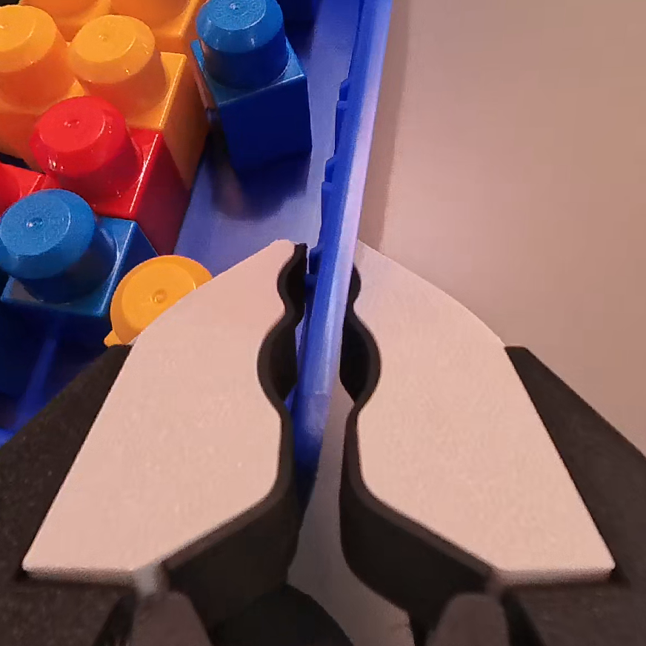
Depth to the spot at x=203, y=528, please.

Approx. 69 mm.

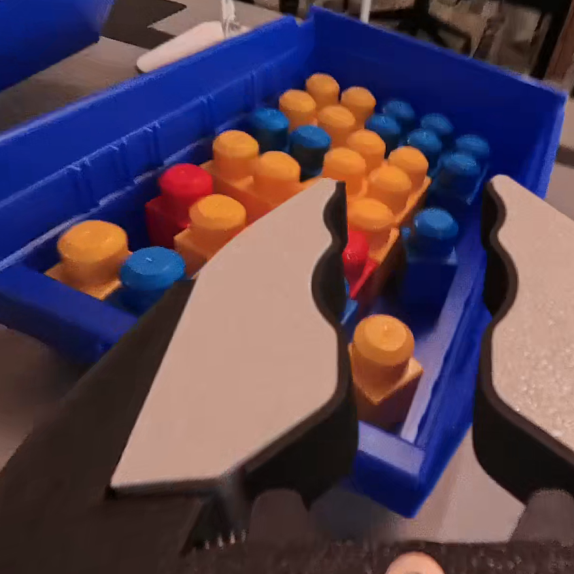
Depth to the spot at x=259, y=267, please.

Approx. 100 mm.

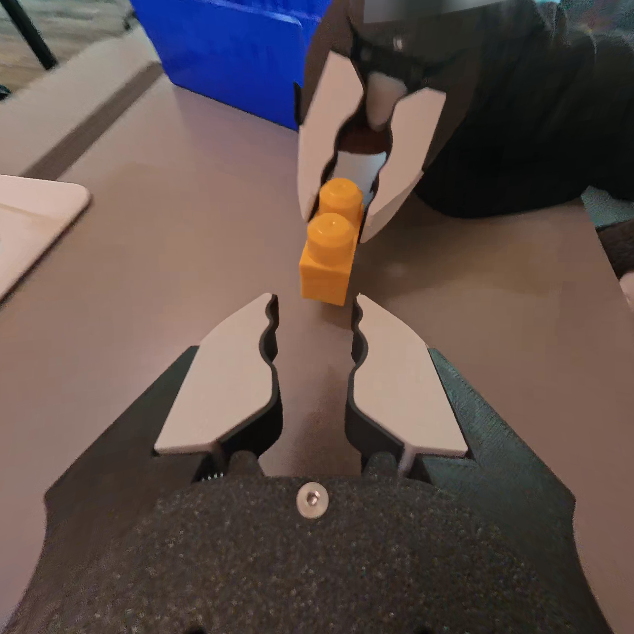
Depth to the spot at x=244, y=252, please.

Approx. 246 mm.

